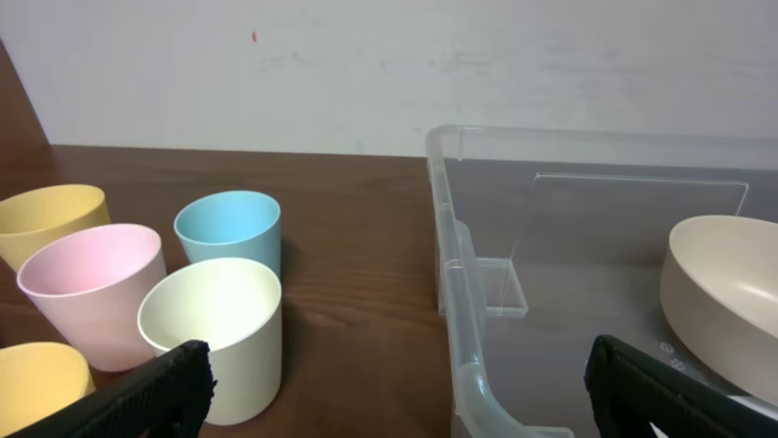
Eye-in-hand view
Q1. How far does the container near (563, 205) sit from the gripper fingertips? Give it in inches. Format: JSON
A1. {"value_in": 11.9}

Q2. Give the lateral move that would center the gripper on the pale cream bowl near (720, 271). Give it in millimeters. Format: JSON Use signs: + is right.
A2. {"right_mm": 277}

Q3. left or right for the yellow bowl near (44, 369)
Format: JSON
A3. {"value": "left"}

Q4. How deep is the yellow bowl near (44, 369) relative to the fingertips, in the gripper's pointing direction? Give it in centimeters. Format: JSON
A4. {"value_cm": 7.5}

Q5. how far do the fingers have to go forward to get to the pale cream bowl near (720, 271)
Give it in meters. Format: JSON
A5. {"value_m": 0.206}

